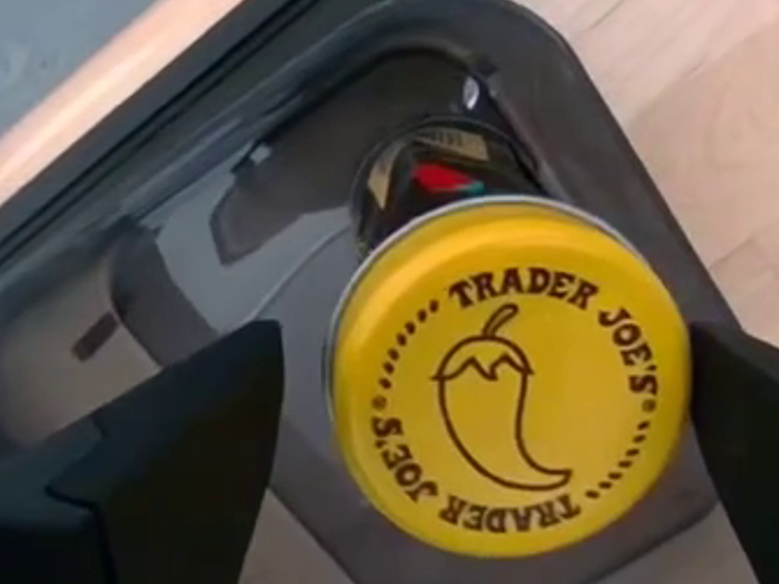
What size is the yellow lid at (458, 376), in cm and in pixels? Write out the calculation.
Real size: about 4.5 cm
Edge pixels: (331, 376), (689, 376)
Size in the image = 689 - 331 = 358 px
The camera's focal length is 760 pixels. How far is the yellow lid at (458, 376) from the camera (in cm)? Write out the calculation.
Depth = focal length * real size / size in the image = 760 * 4.5 / 358 = 9.6 cm
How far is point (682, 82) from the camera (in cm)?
19.7
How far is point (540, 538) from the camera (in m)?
0.097
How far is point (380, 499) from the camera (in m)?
0.094
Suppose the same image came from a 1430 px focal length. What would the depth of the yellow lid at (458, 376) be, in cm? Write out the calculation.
Depth = focal length * real size / size in the image = 1430 * 4.5 / 358 = 18.0 cm
